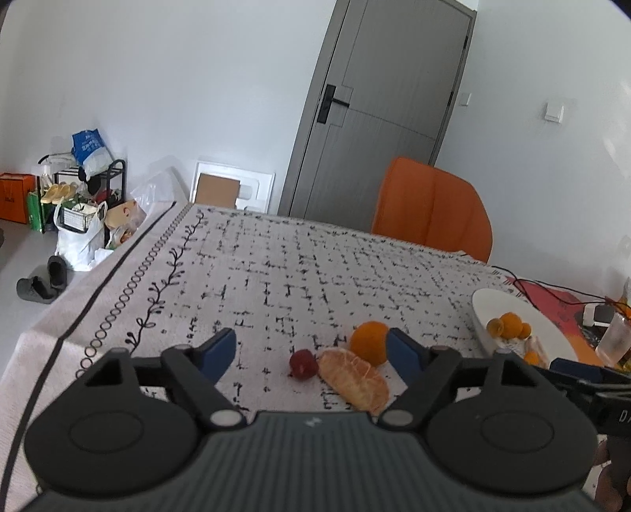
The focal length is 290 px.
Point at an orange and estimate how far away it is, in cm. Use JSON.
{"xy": [369, 342], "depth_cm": 24.6}
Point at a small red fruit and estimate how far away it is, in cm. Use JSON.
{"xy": [303, 364], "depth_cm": 22.0}
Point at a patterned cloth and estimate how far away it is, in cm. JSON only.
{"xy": [276, 276], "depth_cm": 34.6}
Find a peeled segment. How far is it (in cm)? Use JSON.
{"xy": [353, 376], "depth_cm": 21.8}
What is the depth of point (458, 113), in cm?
149.5
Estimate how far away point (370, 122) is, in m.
1.572
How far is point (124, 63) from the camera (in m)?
1.162
